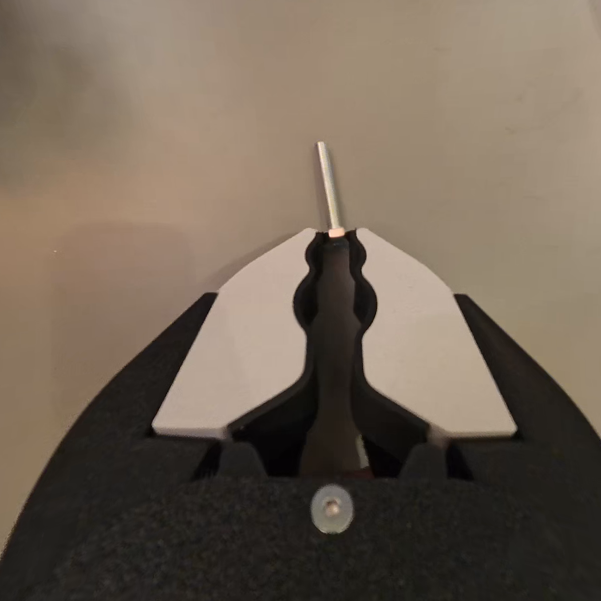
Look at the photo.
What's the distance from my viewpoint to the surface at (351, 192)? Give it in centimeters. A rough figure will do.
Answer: Roughly 15 centimeters from the viewpoint.
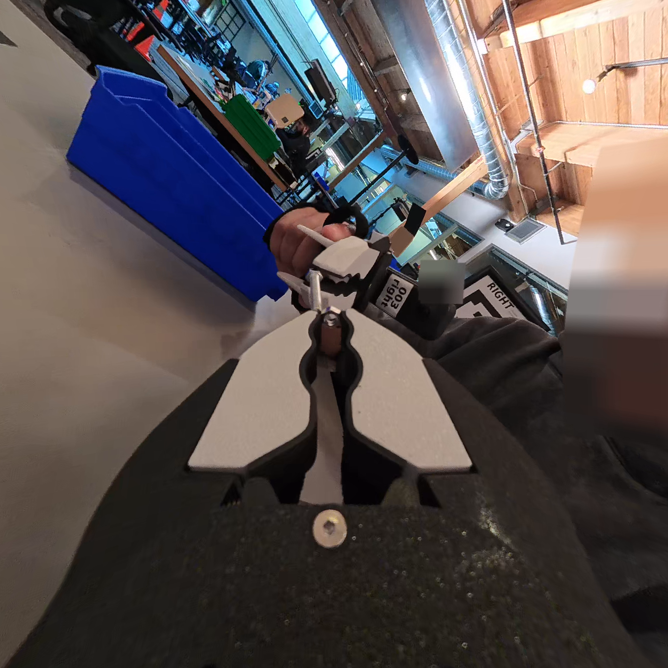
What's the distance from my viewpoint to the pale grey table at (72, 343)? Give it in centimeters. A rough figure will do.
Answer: Roughly 20 centimeters from the viewpoint.
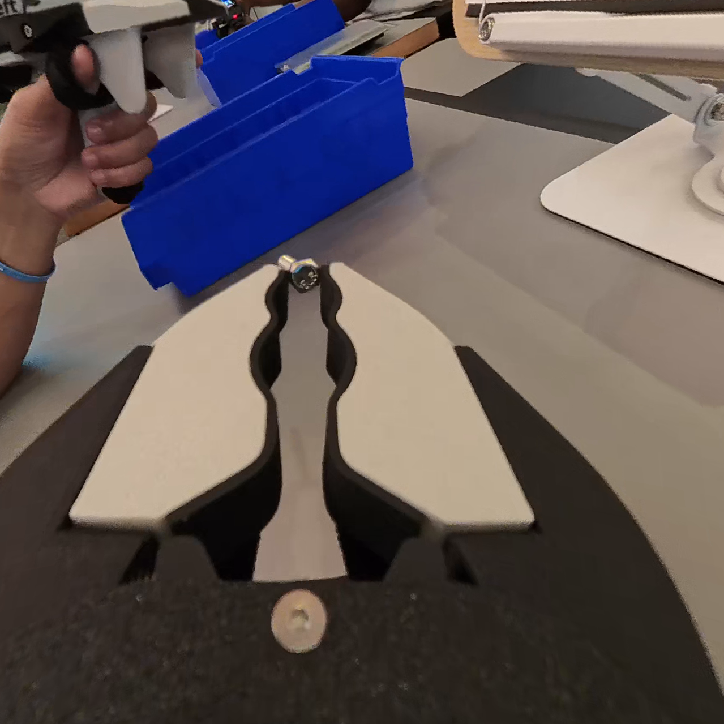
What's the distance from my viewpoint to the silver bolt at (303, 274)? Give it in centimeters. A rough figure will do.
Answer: Roughly 14 centimeters from the viewpoint.
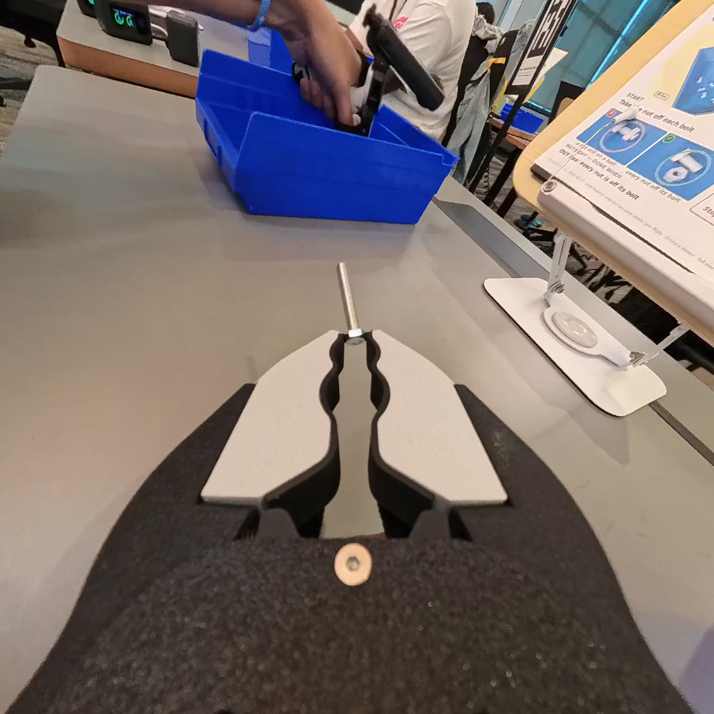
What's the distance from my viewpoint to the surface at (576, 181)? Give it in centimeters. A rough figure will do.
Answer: Roughly 30 centimeters from the viewpoint.
